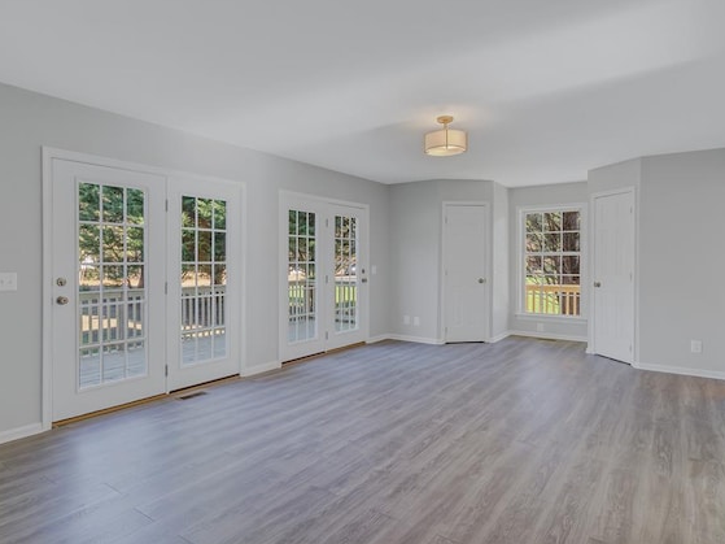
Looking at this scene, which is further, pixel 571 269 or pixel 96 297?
pixel 571 269

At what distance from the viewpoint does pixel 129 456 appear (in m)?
2.83

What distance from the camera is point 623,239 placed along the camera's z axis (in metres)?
5.60

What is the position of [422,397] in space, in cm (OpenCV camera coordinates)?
(54, 115, 412)

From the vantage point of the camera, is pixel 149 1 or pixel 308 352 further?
pixel 308 352

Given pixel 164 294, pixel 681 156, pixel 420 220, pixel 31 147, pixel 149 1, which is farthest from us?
pixel 420 220

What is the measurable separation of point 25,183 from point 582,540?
4018 millimetres

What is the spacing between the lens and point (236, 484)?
98.5 inches

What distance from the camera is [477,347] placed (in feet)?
21.3

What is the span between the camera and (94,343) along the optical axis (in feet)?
11.7

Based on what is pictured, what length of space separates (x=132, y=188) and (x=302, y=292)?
242 centimetres

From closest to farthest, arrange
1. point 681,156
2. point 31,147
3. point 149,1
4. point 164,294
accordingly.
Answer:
1. point 149,1
2. point 31,147
3. point 164,294
4. point 681,156

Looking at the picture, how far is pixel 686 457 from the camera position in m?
2.95

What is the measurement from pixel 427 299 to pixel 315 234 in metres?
2.10

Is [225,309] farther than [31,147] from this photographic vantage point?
Yes

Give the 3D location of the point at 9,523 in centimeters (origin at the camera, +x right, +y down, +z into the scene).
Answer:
(-168, 120, 209)

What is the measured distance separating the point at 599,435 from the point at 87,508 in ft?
10.7

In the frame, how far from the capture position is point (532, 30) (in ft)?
7.83

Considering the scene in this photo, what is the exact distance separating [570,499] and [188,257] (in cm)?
360

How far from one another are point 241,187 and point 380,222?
2.73 metres

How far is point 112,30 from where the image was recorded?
2.37 m

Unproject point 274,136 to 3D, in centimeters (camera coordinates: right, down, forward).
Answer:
(-87, -133, 440)

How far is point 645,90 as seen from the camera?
325cm
